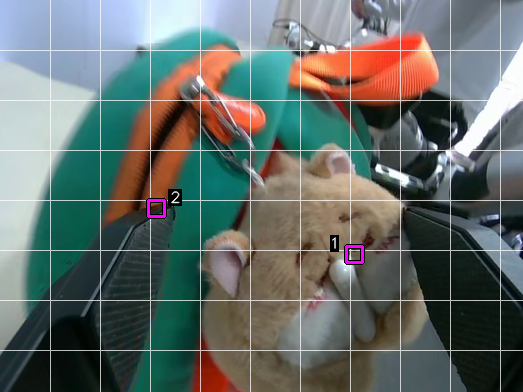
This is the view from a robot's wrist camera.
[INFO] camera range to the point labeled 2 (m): 0.093
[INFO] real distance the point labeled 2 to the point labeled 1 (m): 0.058
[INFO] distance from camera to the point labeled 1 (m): 0.099
